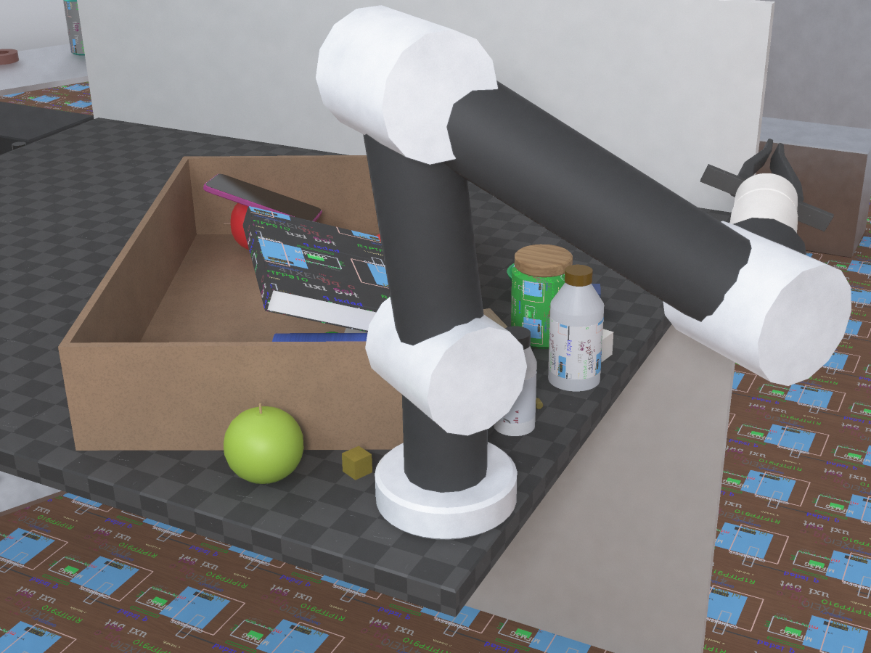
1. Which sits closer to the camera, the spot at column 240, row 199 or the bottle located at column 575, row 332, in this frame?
That would be the bottle located at column 575, row 332.
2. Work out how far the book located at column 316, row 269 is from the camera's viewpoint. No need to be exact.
The depth is 1.3 meters.
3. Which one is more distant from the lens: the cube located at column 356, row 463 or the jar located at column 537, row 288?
I think the jar.
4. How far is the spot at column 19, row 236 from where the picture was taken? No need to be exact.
Estimated at 1.8 meters.
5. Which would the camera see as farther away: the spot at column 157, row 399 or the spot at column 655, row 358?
That would be the spot at column 655, row 358.
